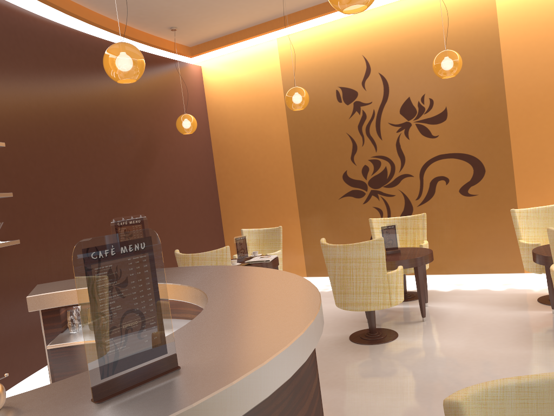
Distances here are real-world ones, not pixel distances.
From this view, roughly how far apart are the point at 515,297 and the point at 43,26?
6.12 metres

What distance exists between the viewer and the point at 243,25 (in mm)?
7056

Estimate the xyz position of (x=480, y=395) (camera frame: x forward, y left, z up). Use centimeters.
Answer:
(123, -52, -48)

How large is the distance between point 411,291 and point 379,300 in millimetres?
2124

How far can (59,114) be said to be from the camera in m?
5.45

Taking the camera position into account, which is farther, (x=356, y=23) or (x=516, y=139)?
(x=356, y=23)

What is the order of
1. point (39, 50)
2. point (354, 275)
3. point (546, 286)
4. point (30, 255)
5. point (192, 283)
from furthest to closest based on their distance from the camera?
point (546, 286) → point (39, 50) → point (30, 255) → point (354, 275) → point (192, 283)

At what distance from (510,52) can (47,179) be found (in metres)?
5.63

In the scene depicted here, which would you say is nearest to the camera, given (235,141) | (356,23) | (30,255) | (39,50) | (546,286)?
(30,255)

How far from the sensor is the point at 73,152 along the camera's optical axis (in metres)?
5.60

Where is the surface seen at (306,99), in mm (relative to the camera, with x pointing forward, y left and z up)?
(5876, -361, 1328)

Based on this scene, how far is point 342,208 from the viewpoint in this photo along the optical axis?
722 centimetres

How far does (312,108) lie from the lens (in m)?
7.30

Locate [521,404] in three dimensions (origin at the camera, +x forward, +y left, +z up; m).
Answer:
(1.27, -0.65, -0.52)

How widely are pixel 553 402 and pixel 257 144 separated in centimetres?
683

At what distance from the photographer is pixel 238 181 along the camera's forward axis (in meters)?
8.11

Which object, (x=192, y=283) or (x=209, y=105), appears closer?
(x=192, y=283)

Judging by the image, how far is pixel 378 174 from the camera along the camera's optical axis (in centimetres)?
689

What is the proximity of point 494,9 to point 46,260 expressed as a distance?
600 cm

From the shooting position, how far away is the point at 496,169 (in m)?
6.12

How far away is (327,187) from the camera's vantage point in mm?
7308

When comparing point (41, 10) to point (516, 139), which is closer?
point (41, 10)

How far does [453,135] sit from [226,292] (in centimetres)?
494
